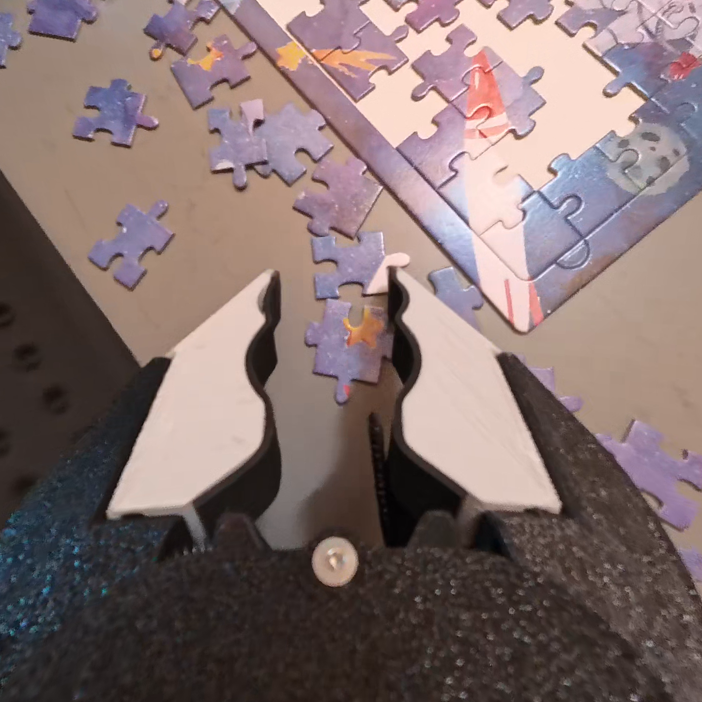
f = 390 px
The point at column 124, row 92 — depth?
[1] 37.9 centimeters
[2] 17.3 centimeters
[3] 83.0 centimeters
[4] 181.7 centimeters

[2]

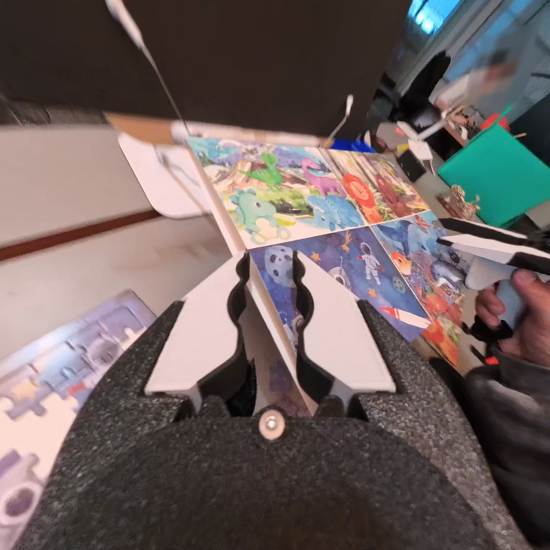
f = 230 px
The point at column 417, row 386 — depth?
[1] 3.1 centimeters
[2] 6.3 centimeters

[2]

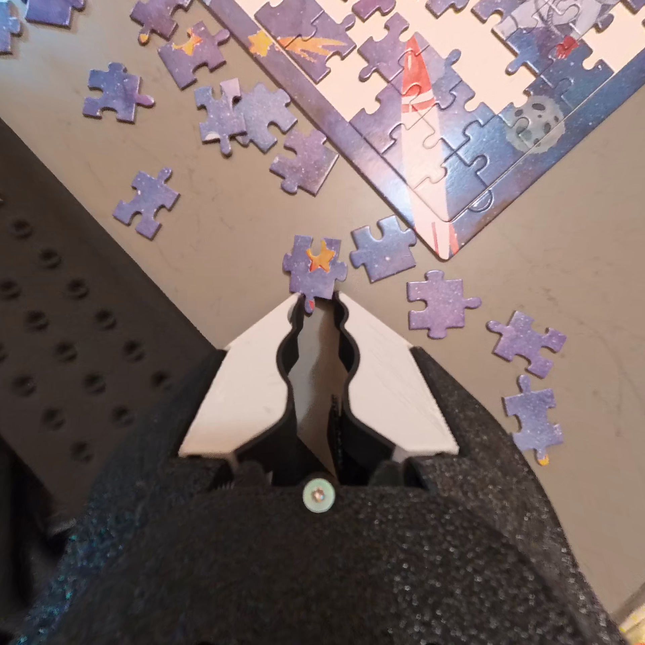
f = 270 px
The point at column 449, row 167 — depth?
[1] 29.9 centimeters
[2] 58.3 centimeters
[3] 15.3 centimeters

[3]

